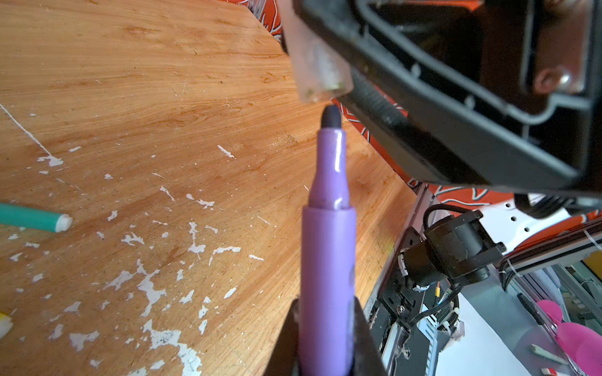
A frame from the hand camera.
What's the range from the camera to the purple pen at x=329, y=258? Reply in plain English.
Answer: In camera coordinates, the purple pen at x=329, y=258 has a depth of 57 millimeters.
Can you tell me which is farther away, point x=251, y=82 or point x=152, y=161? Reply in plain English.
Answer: Given point x=251, y=82 and point x=152, y=161, the farther one from the lens is point x=251, y=82.
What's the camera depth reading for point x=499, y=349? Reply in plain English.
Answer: Relative to the camera, point x=499, y=349 sits at a depth of 427 millimeters.
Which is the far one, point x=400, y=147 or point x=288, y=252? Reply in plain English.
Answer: Between point x=400, y=147 and point x=288, y=252, the object deeper in the scene is point x=288, y=252.
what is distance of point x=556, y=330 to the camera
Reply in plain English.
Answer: Point x=556, y=330 sits 560 millimeters from the camera.
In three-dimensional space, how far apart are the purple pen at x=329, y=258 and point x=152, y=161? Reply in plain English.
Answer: The 3D distance between the purple pen at x=329, y=258 and point x=152, y=161 comes to 311 millimeters.
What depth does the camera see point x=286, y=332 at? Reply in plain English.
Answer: Seen from the camera, point x=286, y=332 lies at a depth of 69 millimeters.
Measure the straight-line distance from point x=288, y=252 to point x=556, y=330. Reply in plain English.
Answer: Between point x=288, y=252 and point x=556, y=330, the distance is 747 millimeters.
